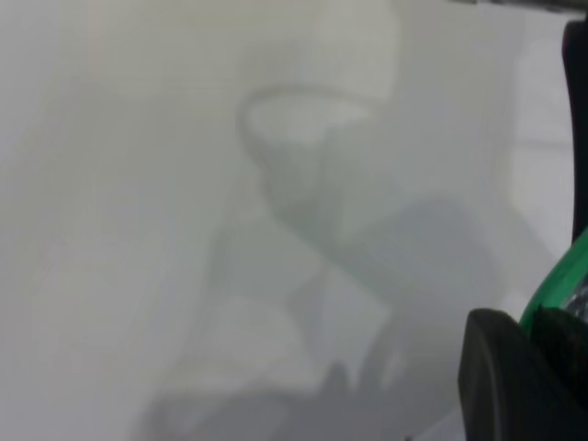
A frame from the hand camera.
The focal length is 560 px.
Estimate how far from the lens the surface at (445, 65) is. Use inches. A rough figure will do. Approx. 12 in
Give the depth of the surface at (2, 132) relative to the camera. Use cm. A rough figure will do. Approx. 26 cm
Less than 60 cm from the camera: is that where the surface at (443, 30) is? Yes
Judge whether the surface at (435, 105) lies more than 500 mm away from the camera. No
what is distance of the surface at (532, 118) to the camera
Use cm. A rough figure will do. Approx. 29 cm
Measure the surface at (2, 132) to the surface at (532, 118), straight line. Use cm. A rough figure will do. Approx. 25 cm
